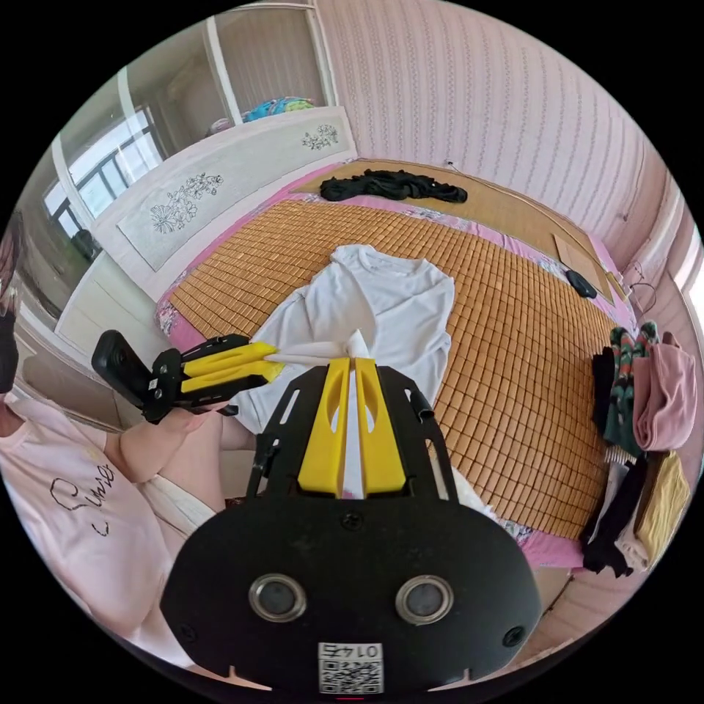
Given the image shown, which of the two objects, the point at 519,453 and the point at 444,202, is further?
the point at 444,202

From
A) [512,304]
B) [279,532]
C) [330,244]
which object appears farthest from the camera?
[330,244]

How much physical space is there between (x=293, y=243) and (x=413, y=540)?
0.86 metres

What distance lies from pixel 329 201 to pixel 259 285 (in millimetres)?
628

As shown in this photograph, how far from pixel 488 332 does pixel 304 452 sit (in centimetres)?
54.9

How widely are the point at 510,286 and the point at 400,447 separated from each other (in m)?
0.72

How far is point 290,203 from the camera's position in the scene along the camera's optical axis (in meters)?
0.91

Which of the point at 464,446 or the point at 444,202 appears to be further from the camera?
the point at 444,202

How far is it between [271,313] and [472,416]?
22.20 inches

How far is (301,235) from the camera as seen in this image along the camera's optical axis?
0.73 m

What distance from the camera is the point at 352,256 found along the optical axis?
1.970ft

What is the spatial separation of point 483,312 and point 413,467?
1.872 feet

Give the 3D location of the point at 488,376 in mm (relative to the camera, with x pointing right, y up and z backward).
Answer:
(319, -41, -410)

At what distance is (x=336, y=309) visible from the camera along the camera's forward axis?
0.52m

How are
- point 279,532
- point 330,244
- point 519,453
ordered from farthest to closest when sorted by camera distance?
point 330,244, point 519,453, point 279,532

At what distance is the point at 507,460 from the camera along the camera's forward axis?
0.33 meters

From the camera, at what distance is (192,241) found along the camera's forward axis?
0.75 meters

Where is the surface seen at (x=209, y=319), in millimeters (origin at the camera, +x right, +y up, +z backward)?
(-464, 130, -589)

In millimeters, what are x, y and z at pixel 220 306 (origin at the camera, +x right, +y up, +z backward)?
(-435, 176, -608)

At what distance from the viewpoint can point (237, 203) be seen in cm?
84.0

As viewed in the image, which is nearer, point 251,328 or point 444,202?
point 251,328

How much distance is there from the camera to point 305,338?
0.50m

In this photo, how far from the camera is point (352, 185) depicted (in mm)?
834
